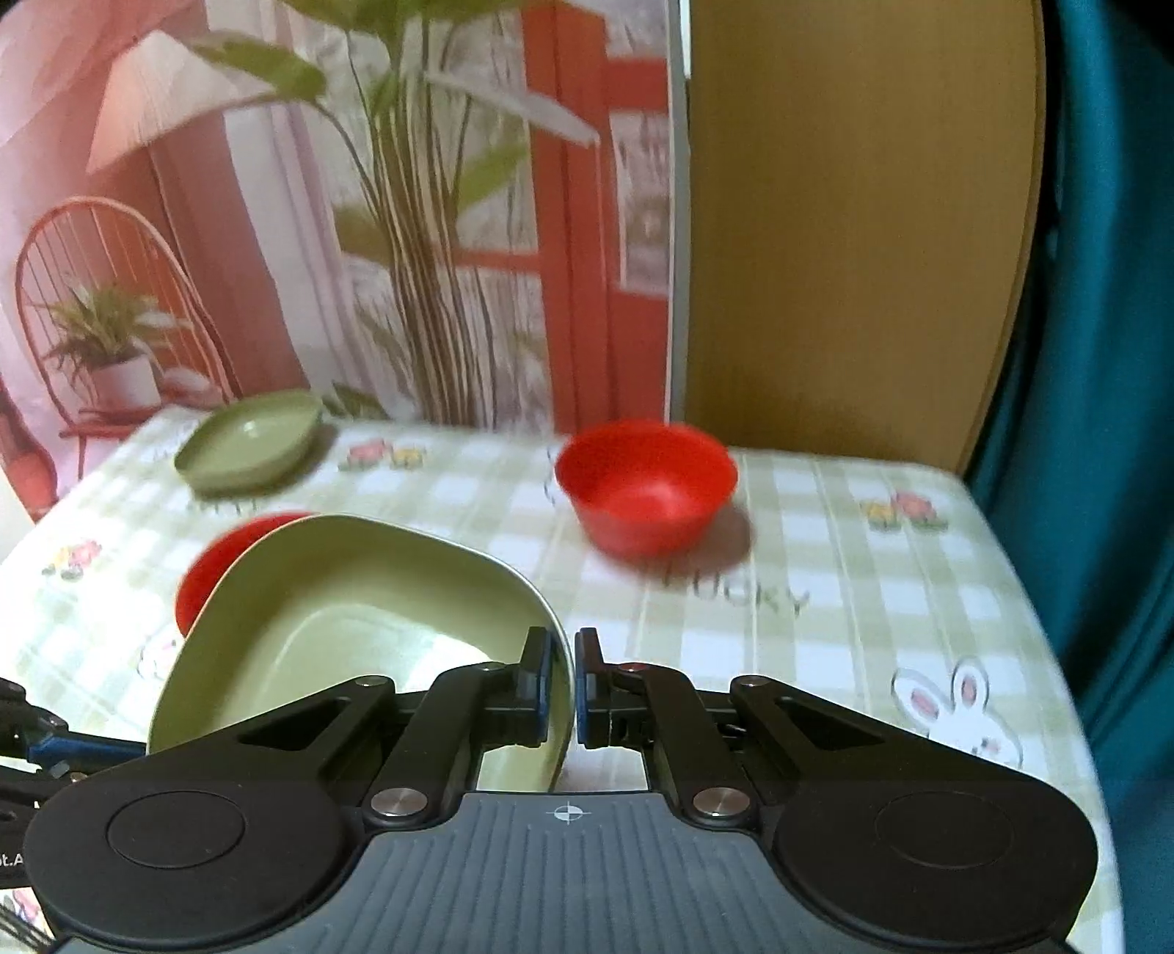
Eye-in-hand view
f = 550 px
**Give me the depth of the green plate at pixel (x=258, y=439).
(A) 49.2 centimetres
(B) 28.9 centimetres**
A

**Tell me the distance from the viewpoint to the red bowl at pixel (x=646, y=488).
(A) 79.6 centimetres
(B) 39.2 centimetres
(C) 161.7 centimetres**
B

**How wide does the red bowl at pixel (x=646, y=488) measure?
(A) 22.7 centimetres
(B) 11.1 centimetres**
B

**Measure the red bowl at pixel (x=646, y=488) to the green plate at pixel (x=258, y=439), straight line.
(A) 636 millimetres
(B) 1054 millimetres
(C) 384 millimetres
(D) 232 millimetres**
C

